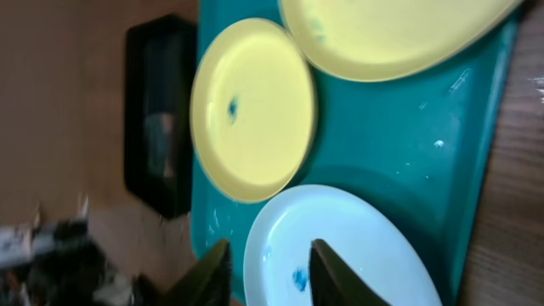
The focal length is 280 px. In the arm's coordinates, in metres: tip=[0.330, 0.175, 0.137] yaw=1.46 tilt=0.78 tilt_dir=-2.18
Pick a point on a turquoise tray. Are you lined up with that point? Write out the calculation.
Turquoise tray: pixel (399, 151)
Where the gripper would land if lowered vertically: (399, 187)
Offset right in the picture: about 0.000 m
Offset up in the picture: about 0.026 m
Picture right, in the arm's axes = (cos(yaw), sin(yaw)) = (cos(1.46), sin(1.46)) = (0.111, 0.994)
Picture up, in the arm's axes = (-sin(yaw), cos(yaw)) = (-0.994, 0.111)
Move = offset right * picture right + offset up * picture up = 0.000 * (0.111, 0.994) + 0.026 * (-0.994, 0.111) = (-0.026, 0.003) m
Goal = tip + move = (0.330, 0.175) + (-0.026, 0.003) = (0.304, 0.178) m
Length of the move = sqrt((-0.026)^2 + 0.003^2) = 0.026 m
Lined up (within 0.02 m)? 0.026 >= 0.02, so no
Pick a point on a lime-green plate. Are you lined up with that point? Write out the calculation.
Lime-green plate: pixel (252, 100)
Where the gripper would land if lowered vertically: (399, 187)
Offset right in the picture: about -0.154 m
Offset up in the picture: about 0.072 m
Picture right, in the arm's axes = (cos(yaw), sin(yaw)) = (cos(1.46), sin(1.46)) = (0.111, 0.994)
Picture up, in the arm's axes = (-sin(yaw), cos(yaw)) = (-0.994, 0.111)
Move = offset right * picture right + offset up * picture up = -0.154 * (0.111, 0.994) + 0.072 * (-0.994, 0.111) = (-0.089, -0.145) m
Goal = tip + move = (0.330, 0.175) + (-0.089, -0.145) = (0.241, 0.030) m
Length of the move = sqrt((-0.089)^2 + (-0.145)^2) = 0.170 m
Lined up (within 0.02 m)? 0.170 >= 0.02, so no
